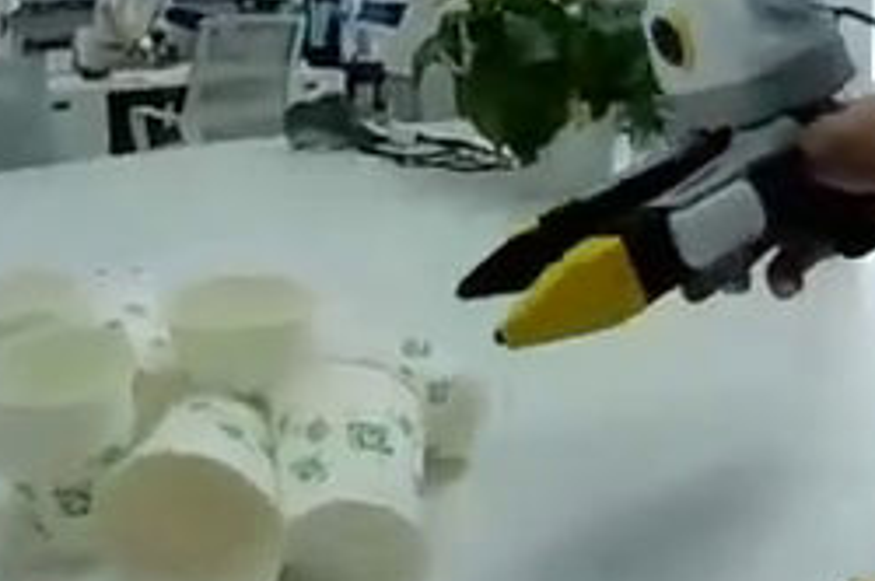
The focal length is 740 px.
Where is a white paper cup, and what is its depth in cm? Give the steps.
Position in the image: (236, 323)
Endpoints: (176, 339), (309, 339)
Apparent span = 309 - 176 = 133 px
Real span ≈ 6.0 cm
Distance from the camera = focal length · real span / apparent span = 740 · 6.0 / 133 = 33.4 cm
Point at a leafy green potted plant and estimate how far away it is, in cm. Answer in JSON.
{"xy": [547, 68], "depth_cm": 84.1}
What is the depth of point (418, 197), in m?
0.939
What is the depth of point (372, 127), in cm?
132.5
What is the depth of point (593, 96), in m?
0.888
